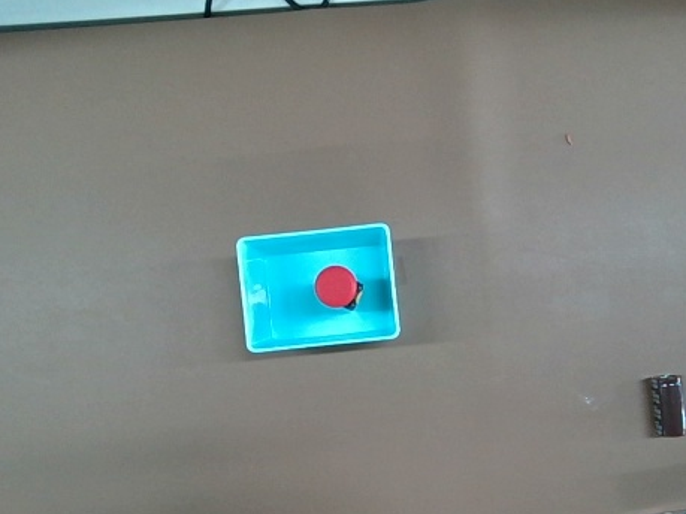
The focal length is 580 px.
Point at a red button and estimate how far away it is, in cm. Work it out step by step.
Pixel: (337, 286)
Edge pixels: (332, 306), (344, 268)
Size in the image = sqrt((344 - 332)^2 + (306 - 268)^2) = 40 px
Physical size ≈ 3.7 cm
Depth = focal length * physical size / size in the image = 580 * 3.7 / 40 = 53.6 cm
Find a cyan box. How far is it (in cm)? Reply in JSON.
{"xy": [262, 293], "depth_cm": 59.5}
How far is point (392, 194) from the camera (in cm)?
60.8
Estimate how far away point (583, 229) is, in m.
0.607
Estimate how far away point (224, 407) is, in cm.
61.2
